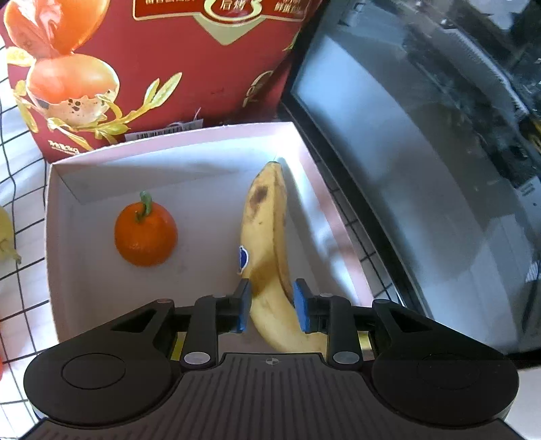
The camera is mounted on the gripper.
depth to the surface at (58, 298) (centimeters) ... 10.2
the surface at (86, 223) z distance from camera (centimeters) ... 17.2
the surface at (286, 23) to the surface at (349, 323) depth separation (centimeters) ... 5.5
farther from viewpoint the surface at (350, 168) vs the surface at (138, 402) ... surface at (350, 168)
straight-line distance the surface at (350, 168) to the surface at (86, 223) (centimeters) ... 24.2
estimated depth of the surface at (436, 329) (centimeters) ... 6.4
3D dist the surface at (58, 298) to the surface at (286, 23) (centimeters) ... 22.5
